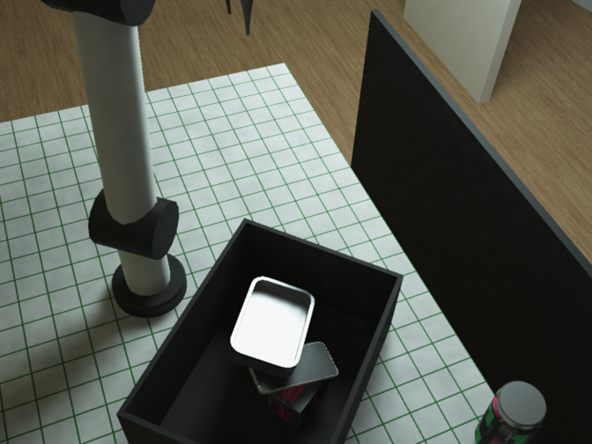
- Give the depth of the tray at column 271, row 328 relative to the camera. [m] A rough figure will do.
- Approximately 1.1m
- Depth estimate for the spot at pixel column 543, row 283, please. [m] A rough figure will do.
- Approximately 1.4m
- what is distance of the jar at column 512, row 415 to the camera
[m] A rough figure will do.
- Approximately 1.0m
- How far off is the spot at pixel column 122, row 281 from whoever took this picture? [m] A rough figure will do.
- Approximately 1.3m
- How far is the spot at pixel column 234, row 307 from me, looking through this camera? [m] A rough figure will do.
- Approximately 1.3m
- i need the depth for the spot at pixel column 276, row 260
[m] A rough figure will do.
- Approximately 1.2m
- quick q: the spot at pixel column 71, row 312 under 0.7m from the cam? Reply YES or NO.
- NO
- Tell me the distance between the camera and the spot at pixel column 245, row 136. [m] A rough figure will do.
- Approximately 1.6m
